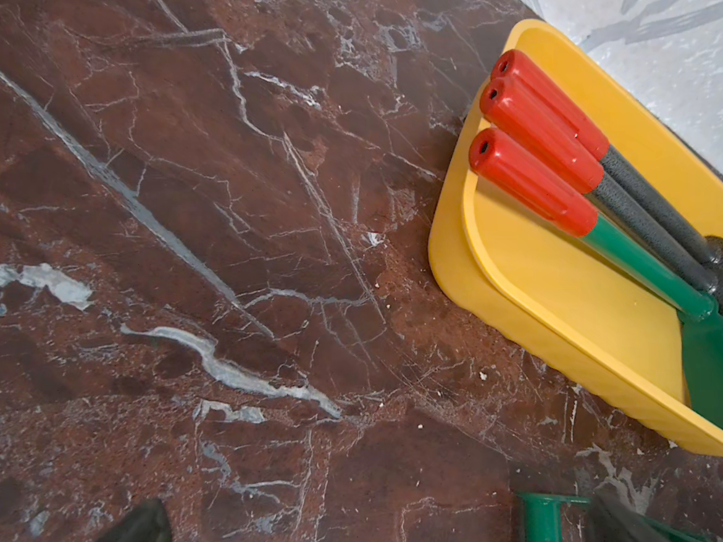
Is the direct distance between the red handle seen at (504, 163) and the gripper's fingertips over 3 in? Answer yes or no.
yes
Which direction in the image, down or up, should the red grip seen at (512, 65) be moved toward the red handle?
down
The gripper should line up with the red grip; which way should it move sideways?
right
